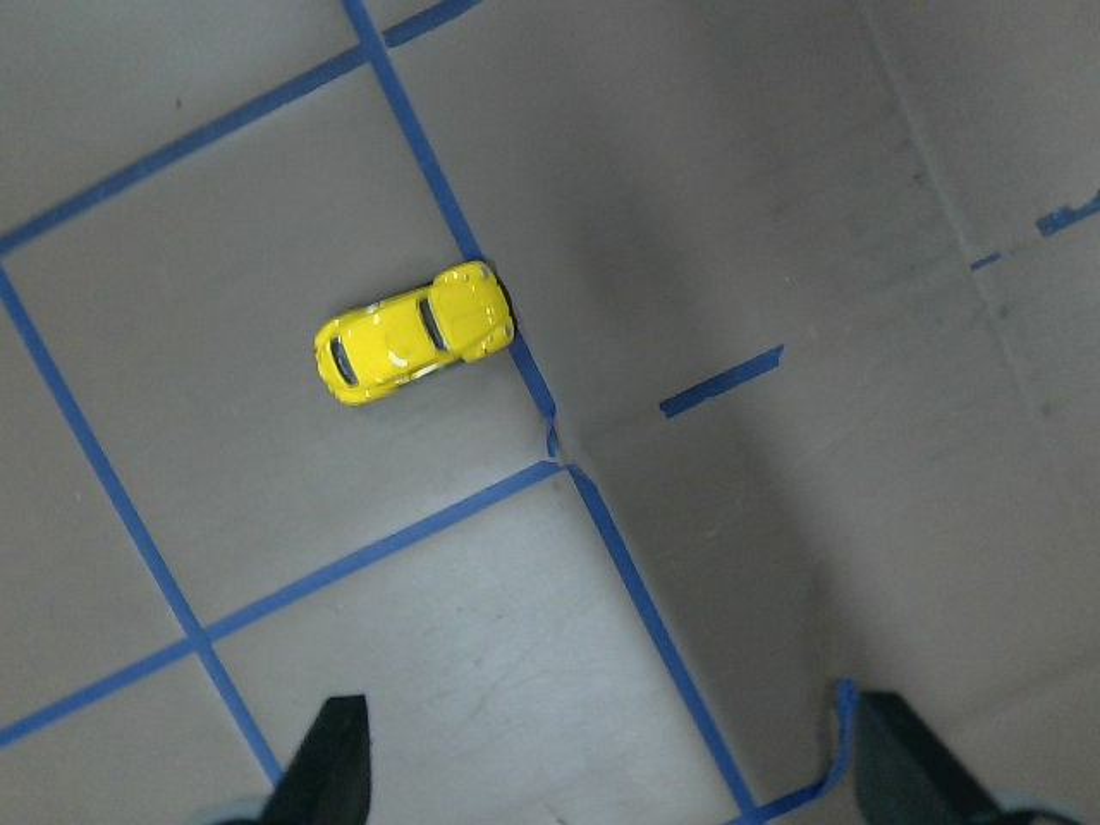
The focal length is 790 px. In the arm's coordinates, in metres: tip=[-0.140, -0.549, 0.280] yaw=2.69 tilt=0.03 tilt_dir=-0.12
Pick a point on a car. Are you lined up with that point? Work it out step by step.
Car: pixel (375, 348)
Spot straight below the gripper: (591, 458)
Offset right in the picture ~ -0.110 m
Offset up in the picture ~ 0.063 m
Picture right, in the arm's axes = (cos(yaw), sin(yaw)) = (cos(2.69), sin(2.69)) = (-0.900, 0.436)
Picture up, in the arm's axes = (-sin(yaw), cos(yaw)) = (-0.436, -0.900)
Move = offset right * picture right + offset up * picture up = -0.110 * (-0.900, 0.436) + 0.063 * (-0.436, -0.900) = (0.072, -0.105) m
Target = tip + move = (-0.140, -0.549) + (0.072, -0.105) = (-0.068, -0.654) m
Distance to move = sqrt(0.072**2 + (-0.105)**2) = 0.127 m
Lined up (within 0.02 m)? 0.127 >= 0.02, so no
